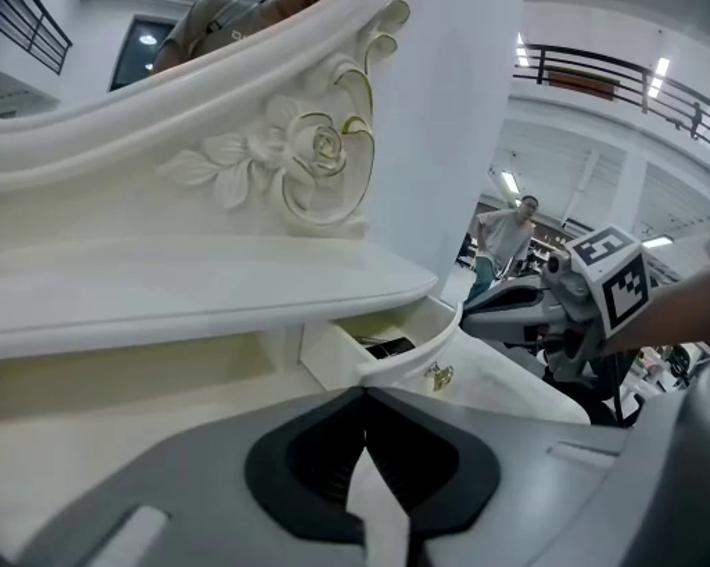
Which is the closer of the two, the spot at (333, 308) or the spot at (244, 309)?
spot at (244, 309)

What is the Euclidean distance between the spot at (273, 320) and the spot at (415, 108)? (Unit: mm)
369

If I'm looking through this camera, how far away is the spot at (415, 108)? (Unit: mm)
270

